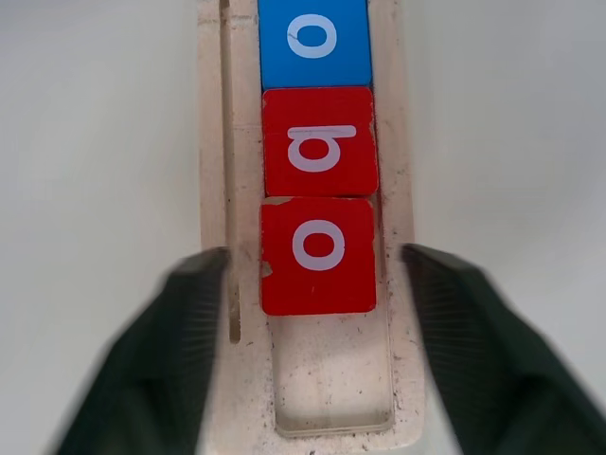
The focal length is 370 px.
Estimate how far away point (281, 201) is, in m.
0.099
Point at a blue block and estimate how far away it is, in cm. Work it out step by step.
Pixel: (325, 52)
Edges: (261, 44), (368, 40)
Apparent size = sqrt((368 - 261)^2 + (44 - 40)^2) = 107 px
True size ≈ 3.1 cm
Depth = focal length * true size / apparent size = 370 * 3.1 / 107 = 10.7 cm
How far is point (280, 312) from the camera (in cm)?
9.2
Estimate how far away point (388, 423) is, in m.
0.101
